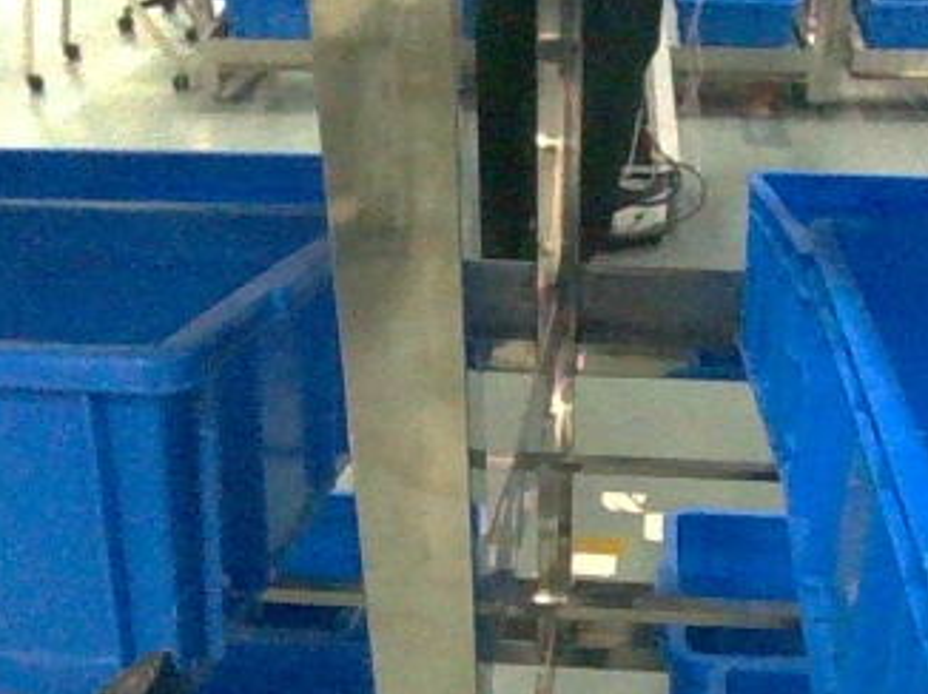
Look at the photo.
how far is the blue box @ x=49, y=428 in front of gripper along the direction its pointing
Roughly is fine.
Roughly 32 cm.
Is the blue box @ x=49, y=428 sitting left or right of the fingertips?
Pretty sure it's left.
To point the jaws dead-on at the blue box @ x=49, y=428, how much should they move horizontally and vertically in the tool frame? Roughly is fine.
The gripper should go 21 cm left and 17 cm down.
